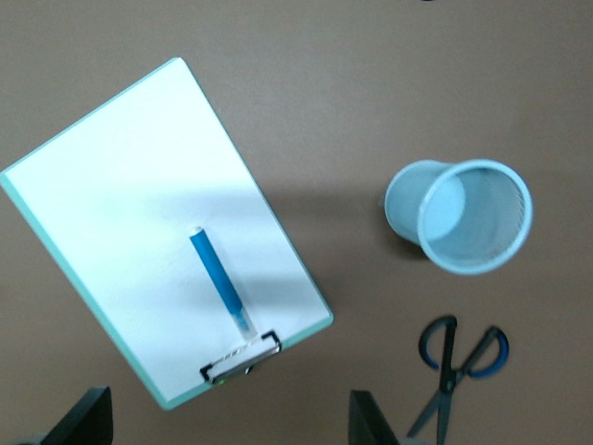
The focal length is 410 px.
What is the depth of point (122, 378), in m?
0.46
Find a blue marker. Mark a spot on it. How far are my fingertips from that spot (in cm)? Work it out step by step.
Where the fingertips would meet: at (234, 400), depth ≈ 16.4 cm
Blue marker: at (199, 238), depth ≈ 40.6 cm
Ahead = object depth − fingertip depth = 40.6 − 16.4 = 24.2 cm
Right of the fingertips ≈ -5.1 cm
Down from the fingertips ≈ -7.5 cm
Straight-line distance = √(ahead² + right² + down²) = √(24.2² + (-5.1)² + (-7.5)²) = 25.8 cm
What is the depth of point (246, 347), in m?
0.45
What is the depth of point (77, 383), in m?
0.46
